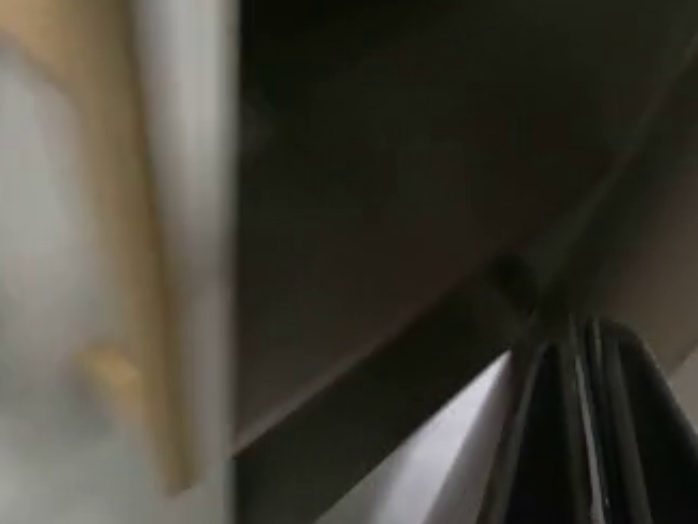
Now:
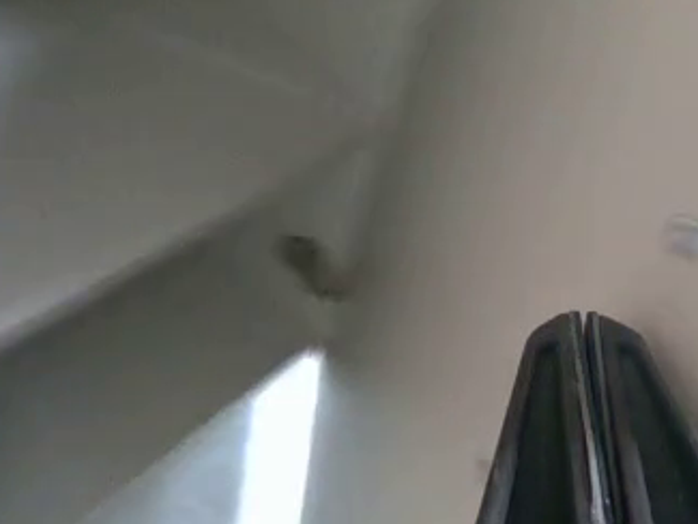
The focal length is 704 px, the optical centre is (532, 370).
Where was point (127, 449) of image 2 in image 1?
[367, 431]
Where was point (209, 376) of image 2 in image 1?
[429, 368]
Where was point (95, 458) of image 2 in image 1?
[343, 436]
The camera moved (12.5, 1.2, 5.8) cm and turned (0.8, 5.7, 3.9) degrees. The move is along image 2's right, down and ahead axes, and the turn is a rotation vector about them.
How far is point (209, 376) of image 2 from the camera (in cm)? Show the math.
Same point in image 1: (429, 368)
Lens distortion: small
Without the rotation = (429, 368) rotated by (-0.8, -5.7, -3.9) degrees = (357, 387)
Parallax in x = 357 - 209 = 148 px
Pixels from centre = 357 - 532 = -175 px
Depth = (focal length * move right - pixels from centre * move ahead) / parallax = (704 * 12.5 - (-175) * 5.8) / 148 = (8800 - (-1015)) / 148 = 9815 / 148 = 66.3 cm
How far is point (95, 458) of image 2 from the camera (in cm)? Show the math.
Same point in image 1: (343, 436)
Lens distortion: small
Without the rotation = (343, 436) rotated by (-0.8, -5.7, -3.9) degrees = (271, 464)
Parallax in x = 271 - 95 = 176 px
Pixels from centre = 271 - 532 = -261 px
Depth = (focal length * move right - pixels from centre * move ahead) / parallax = (704 * 12.5 - (-261) * 5.8) / 176 = (8800 - (-1513.8)) / 176 = 10313.8 / 176 = 58.6 cm
